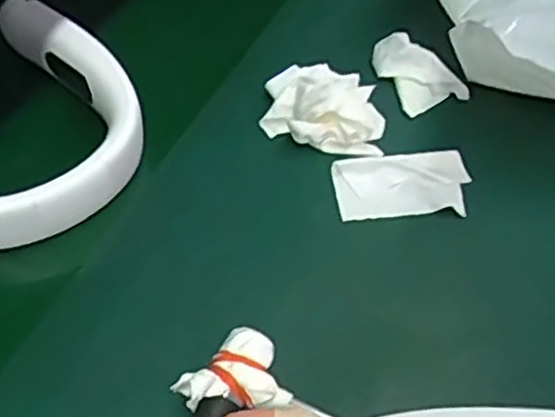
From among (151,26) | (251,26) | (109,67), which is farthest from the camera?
(151,26)

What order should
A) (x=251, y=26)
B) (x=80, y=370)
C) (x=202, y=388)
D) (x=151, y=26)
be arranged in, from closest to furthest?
(x=202, y=388), (x=80, y=370), (x=251, y=26), (x=151, y=26)

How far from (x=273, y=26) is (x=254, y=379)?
0.346 m

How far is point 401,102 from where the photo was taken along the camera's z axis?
22.08 inches

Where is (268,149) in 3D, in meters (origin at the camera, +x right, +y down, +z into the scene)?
(-0.007, -0.044, 0.528)

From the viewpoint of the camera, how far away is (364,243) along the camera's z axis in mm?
470

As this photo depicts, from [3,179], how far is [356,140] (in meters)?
0.268

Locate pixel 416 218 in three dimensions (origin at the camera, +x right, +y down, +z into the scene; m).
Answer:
(0.096, 0.007, 0.483)

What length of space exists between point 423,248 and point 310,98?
0.468 ft

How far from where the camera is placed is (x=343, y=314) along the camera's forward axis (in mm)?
452

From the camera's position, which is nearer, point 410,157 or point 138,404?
point 138,404

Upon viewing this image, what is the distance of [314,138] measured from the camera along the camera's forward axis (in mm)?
522

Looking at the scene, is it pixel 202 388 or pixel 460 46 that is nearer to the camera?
pixel 202 388

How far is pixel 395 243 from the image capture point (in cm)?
47.3

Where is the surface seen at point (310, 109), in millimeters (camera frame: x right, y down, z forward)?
(24, -72, 516)

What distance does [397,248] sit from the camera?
18.56 inches

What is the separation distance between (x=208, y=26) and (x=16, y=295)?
1.010 feet

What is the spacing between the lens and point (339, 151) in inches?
20.62

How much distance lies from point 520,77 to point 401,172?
116 mm

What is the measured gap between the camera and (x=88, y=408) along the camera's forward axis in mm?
406

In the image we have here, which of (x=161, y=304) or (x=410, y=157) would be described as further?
(x=410, y=157)

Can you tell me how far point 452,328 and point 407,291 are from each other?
38mm

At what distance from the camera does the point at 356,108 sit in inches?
20.98
